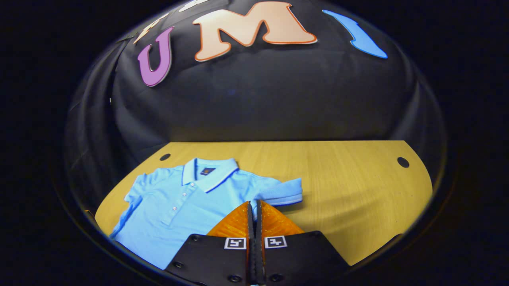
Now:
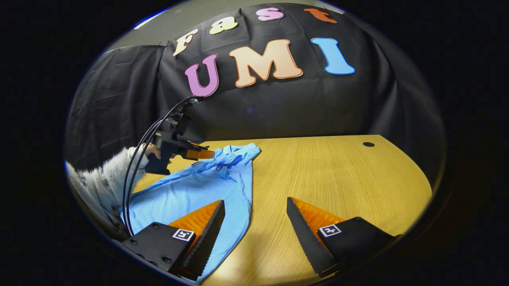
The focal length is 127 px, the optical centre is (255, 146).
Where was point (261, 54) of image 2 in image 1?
[244, 14]
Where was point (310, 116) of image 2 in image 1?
[327, 111]
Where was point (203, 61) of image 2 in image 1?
[157, 38]
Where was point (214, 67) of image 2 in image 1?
[167, 41]
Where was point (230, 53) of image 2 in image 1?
[195, 20]
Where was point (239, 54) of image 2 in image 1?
[208, 18]
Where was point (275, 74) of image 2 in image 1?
[267, 37]
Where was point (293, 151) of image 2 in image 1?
[306, 185]
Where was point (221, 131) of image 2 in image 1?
[183, 133]
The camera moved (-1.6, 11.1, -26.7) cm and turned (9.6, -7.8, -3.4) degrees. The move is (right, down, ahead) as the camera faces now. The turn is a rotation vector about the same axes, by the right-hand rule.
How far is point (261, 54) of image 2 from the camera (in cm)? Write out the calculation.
Same point in image 1: (244, 14)
Lens distortion: too large to triangulate
Estimated depth ≈ 48.7 cm
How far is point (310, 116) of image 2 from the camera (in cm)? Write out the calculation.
Same point in image 1: (327, 111)
Lens distortion: too large to triangulate
Estimated depth ≈ 55.6 cm
